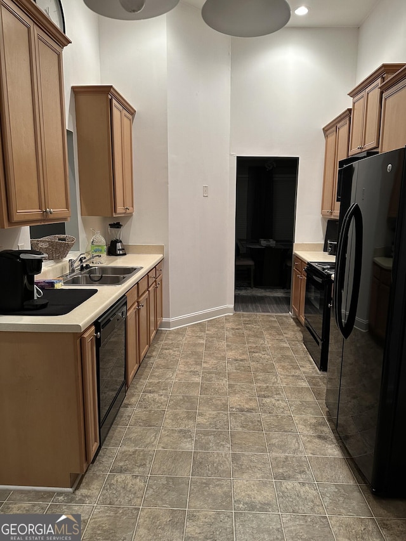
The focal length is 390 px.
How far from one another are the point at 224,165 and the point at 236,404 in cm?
314

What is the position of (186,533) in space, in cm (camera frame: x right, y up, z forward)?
(-7, -121, 178)

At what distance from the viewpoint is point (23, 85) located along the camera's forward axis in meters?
2.02

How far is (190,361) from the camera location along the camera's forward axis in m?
3.78

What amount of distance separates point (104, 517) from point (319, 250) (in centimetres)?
426

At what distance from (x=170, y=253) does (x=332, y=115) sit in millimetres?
2779

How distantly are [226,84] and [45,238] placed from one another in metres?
3.14

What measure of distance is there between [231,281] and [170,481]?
3.49 meters

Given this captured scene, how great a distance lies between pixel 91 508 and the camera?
1922 millimetres

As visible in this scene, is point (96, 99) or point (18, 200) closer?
point (18, 200)

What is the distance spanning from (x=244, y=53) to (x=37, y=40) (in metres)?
3.45

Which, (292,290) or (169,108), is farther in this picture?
(292,290)

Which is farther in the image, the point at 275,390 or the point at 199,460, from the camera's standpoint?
the point at 275,390

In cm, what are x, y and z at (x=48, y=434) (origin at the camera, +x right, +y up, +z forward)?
(-79, -84, 198)

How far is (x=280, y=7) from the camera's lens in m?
2.14

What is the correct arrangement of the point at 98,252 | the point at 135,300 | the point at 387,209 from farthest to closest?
the point at 98,252
the point at 135,300
the point at 387,209

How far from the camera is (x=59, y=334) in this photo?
188cm

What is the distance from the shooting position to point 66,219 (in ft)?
8.55

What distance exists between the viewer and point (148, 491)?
6.70 feet

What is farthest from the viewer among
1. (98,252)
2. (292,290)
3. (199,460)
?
(292,290)

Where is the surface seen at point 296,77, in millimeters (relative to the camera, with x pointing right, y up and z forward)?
(1202, 2485, 4977)

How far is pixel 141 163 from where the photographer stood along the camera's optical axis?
4.43 meters

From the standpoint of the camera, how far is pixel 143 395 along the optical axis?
3.08m
